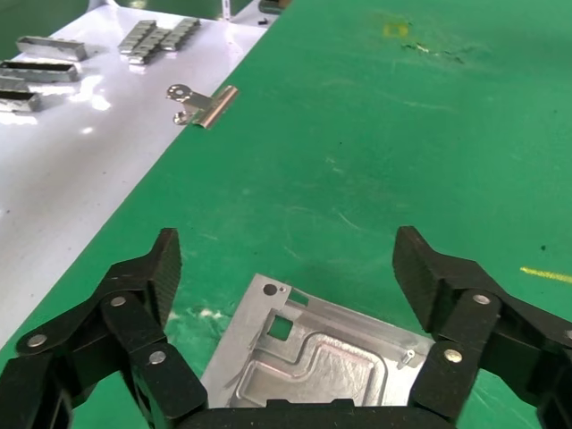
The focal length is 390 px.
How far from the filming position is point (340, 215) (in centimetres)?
31.3

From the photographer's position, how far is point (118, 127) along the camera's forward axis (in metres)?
0.55

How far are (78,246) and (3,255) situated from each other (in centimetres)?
7.6

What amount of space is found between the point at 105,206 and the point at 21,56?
17.38 inches

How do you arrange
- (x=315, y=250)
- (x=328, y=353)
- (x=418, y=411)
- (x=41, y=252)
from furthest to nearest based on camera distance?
(x=41, y=252)
(x=315, y=250)
(x=328, y=353)
(x=418, y=411)

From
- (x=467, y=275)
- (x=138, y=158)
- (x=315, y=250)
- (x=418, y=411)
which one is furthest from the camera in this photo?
(x=138, y=158)

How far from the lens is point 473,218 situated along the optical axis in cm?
31.9

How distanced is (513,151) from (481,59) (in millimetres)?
172

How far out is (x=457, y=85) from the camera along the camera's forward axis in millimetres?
446

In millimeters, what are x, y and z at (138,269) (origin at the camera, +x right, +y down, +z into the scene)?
(-49, 18, 125)

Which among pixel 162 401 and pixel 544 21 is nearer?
pixel 162 401

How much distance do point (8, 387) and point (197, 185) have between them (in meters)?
0.26

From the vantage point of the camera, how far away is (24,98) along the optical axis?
55.4 centimetres

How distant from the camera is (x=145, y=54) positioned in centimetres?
66.4

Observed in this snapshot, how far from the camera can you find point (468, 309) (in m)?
0.11

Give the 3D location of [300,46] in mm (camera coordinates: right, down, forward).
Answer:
(18, -210, 491)

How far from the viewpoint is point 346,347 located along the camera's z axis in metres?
0.24

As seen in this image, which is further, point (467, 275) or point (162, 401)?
point (467, 275)

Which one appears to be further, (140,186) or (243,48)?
(243,48)

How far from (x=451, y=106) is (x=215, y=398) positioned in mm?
364

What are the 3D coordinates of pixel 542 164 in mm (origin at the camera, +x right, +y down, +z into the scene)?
(230, -45, 366)

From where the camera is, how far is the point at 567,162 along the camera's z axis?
1.213ft

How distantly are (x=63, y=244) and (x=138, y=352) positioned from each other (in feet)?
1.22
